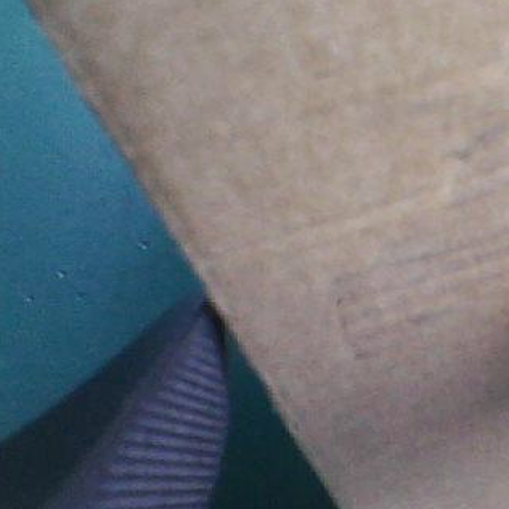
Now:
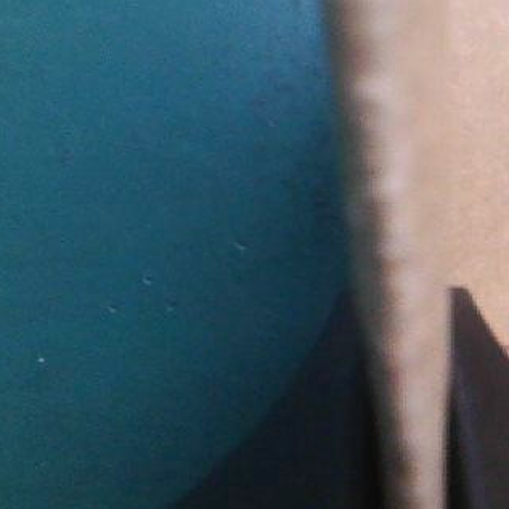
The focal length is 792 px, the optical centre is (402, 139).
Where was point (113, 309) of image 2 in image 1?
[30, 287]
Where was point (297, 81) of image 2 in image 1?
hidden
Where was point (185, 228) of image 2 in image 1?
[100, 221]
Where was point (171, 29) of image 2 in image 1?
hidden
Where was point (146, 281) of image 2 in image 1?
[62, 264]
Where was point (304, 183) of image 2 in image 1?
hidden
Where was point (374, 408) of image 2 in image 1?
on the gripper
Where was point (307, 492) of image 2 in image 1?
on the gripper
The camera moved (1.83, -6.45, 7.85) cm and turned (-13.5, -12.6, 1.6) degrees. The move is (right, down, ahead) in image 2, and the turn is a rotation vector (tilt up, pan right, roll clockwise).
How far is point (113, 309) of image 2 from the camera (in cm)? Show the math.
Match in image 1: (30, 287)
Lens distortion: small
Corrected for the turn = (30, 287) rotated by (13.5, 12.6, -1.6) degrees = (232, 101)
Parallax in y = 101 − 309 = -208 px
Pixels from centre = 101 − 139 = -38 px
Depth = (focal length × move down − pixels from centre × move ahead) / parallax = (792 × (-6.45) − (-38) × 7.85) / (-208) = (-5108.4 − (-298.3)) / (-208) = -4810.1 / (-208) = 23.1 cm
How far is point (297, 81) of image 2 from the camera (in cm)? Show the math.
Match in image 1: hidden, so can't triangulate
Depth ≈ 22.5 cm
